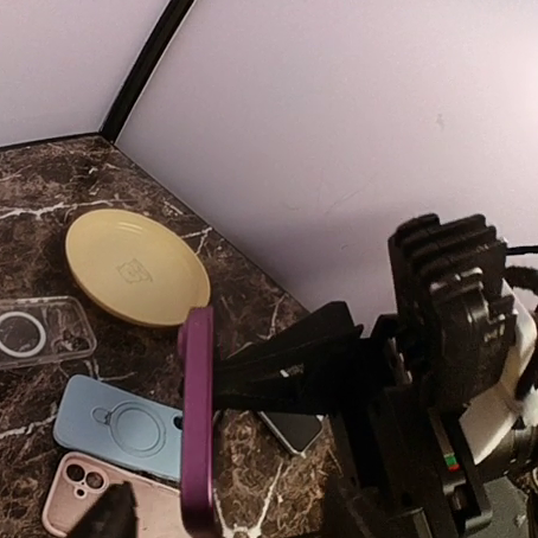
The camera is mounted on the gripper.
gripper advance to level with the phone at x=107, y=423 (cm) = 20
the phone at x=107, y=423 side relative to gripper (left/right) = left
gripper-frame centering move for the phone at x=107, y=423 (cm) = left by 11, then down by 17
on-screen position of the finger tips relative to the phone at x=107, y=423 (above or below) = below
